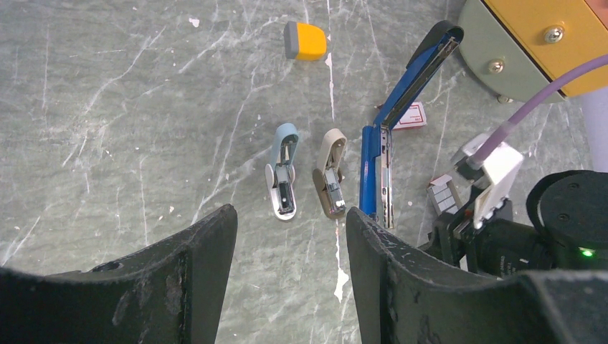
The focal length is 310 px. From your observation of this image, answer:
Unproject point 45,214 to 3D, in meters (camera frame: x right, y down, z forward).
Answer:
(-0.235, 0.037, 0.279)

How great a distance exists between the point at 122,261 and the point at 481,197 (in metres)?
0.287

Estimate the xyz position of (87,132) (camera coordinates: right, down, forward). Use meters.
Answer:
(-0.214, -0.041, 0.303)

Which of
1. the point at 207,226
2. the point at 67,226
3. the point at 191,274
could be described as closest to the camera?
the point at 191,274

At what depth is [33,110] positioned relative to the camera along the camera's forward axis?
0.290 meters

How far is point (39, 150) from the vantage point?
28.6cm

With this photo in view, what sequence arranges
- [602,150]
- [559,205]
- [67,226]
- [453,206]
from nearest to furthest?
[559,205]
[67,226]
[453,206]
[602,150]

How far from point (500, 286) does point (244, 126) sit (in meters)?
0.347

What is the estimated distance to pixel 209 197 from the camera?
335mm

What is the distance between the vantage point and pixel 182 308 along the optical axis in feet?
0.270

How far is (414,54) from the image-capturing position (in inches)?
13.81

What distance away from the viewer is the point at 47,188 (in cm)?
28.3

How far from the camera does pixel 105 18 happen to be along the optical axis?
0.329 meters

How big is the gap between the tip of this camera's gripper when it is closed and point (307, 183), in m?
0.233

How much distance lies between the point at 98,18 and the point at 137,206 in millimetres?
205

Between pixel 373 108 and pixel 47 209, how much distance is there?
392mm

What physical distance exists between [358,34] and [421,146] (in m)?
0.191

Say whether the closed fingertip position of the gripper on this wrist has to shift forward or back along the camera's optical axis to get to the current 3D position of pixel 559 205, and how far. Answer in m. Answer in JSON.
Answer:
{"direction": "forward", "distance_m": 0.066}

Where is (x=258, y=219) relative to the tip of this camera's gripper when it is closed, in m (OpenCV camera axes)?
(-0.045, 0.034, 0.202)

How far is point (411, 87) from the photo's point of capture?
360mm

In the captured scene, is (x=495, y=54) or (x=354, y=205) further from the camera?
(x=495, y=54)

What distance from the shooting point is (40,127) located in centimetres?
28.9

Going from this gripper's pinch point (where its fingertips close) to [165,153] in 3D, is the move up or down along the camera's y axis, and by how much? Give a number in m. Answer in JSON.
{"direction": "up", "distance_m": 0.039}

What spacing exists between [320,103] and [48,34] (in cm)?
30.1

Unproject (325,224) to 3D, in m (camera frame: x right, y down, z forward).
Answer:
(0.027, 0.062, 0.381)

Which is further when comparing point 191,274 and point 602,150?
point 602,150

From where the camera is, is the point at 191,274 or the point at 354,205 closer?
the point at 191,274
